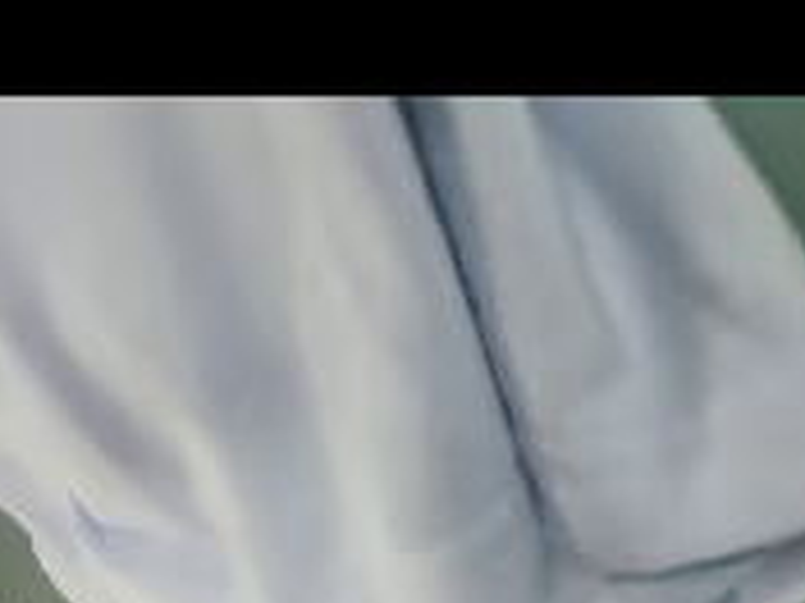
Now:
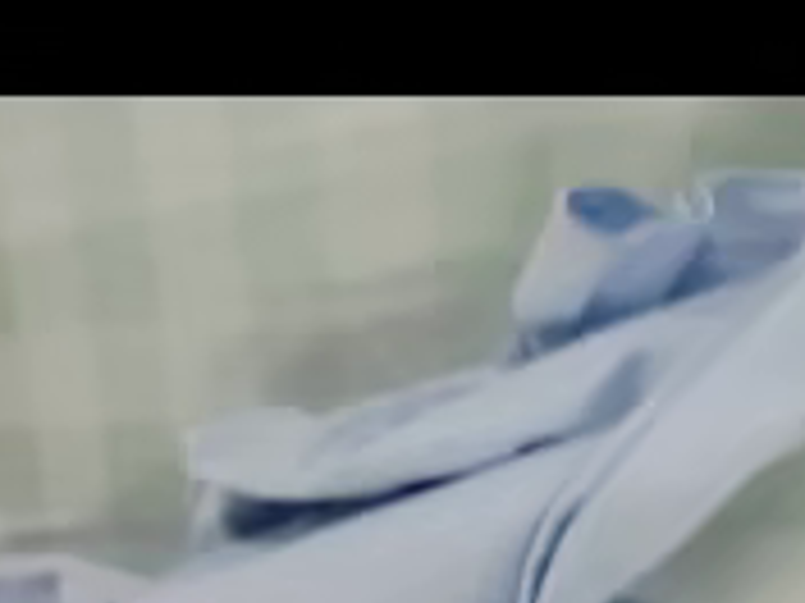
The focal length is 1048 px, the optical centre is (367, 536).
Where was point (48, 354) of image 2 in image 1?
out of view
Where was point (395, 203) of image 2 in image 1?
out of view
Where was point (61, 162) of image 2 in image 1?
out of view
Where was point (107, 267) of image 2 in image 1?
out of view
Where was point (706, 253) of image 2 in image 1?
out of view
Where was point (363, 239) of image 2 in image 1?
out of view
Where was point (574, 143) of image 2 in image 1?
out of view
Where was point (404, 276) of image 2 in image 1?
out of view
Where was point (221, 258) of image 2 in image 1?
out of view
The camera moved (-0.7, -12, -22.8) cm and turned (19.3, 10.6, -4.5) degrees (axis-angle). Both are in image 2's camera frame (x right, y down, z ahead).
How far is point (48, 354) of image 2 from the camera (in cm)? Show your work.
Same point in image 1: out of view, so can't triangulate
Depth ≈ 42.3 cm
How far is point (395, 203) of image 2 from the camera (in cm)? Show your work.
Same point in image 1: out of view, so can't triangulate
Depth ≈ 32.5 cm
